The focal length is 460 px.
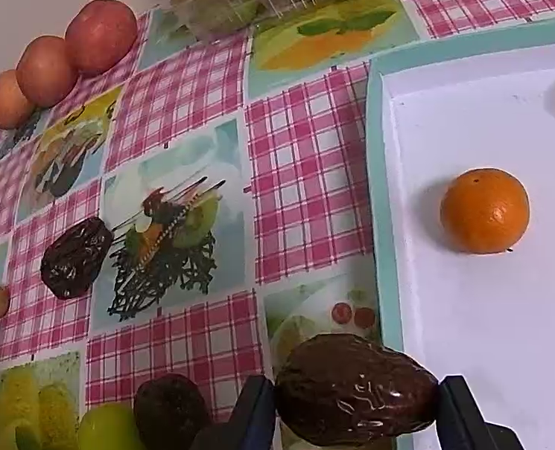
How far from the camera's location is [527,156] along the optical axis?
18.6cm

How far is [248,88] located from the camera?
0.958ft

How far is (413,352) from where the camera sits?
16.9cm

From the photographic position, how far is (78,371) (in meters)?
0.25

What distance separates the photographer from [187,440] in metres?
0.18

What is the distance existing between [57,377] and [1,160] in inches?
12.61

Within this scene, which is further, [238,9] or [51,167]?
[51,167]

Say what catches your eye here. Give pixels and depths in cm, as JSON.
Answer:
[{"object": "tray", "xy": [379, 236], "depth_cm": 17.2}, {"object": "avocado", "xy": [353, 400], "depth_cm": 10.5}]

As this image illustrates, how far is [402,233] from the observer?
19.5cm

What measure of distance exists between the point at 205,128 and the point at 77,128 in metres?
0.17

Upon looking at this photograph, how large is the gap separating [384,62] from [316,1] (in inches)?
5.58

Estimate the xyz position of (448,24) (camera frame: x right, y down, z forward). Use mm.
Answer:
(99, -125, 245)

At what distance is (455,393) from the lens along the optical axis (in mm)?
95

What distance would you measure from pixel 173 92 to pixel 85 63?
15.4 centimetres

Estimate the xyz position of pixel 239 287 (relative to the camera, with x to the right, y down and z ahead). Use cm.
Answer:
(-1.9, 3.1, 22.6)

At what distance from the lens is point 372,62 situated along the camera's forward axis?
215 millimetres

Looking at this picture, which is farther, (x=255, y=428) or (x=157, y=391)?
(x=157, y=391)
